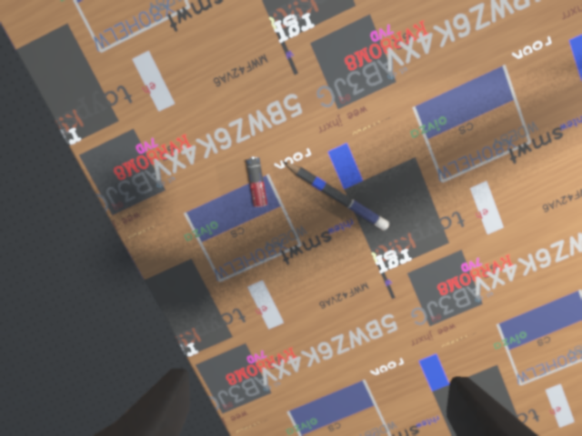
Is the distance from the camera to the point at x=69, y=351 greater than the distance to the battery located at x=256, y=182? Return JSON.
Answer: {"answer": true}
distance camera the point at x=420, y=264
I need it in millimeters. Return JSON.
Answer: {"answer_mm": 424}
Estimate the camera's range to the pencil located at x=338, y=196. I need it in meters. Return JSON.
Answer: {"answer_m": 0.399}
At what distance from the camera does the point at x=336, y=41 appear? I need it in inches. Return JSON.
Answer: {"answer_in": 15.0}
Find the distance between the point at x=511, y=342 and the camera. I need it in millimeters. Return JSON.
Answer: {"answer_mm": 442}
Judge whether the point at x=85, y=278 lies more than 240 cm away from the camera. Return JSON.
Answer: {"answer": false}
